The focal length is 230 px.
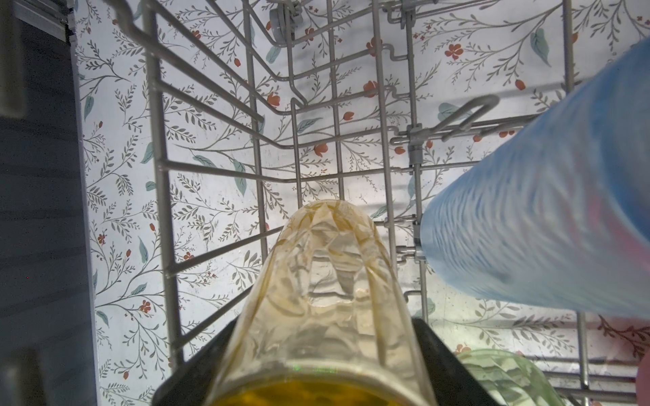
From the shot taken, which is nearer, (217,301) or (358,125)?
(358,125)

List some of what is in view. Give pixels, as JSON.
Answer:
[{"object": "yellow cup", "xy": [327, 281]}]

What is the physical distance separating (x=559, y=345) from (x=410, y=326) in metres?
0.228

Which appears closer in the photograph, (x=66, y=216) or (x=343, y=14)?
(x=343, y=14)

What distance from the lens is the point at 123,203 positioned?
297mm

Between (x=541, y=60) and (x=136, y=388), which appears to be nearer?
(x=541, y=60)

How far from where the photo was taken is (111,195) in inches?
11.87

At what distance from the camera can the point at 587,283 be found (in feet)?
0.211

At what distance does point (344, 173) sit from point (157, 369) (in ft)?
1.084

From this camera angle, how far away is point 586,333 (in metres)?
0.195

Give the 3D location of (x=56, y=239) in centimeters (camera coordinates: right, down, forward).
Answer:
(-40.0, 4.9, 33.7)

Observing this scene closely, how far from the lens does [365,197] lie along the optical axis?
23.2cm

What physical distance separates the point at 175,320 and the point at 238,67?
0.840ft

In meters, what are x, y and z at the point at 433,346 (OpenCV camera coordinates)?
(0.037, 0.045, 0.077)

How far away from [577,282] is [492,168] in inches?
1.72

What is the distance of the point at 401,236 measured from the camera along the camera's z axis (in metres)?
0.225

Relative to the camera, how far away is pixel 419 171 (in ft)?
0.615

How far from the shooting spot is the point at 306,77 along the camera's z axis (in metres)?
0.243
